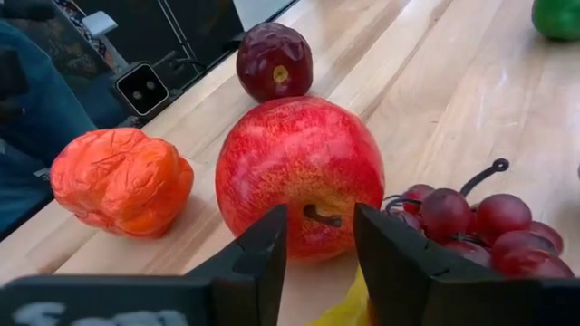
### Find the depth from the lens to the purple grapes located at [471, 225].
Its depth is about 11.5cm.

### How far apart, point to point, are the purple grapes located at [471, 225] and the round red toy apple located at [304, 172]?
Somewhere around 7.0cm.

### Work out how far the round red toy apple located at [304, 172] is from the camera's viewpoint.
It's roughly 11.0cm from the lens.

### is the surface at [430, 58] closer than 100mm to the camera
No.

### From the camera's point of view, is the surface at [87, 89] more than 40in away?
Yes.

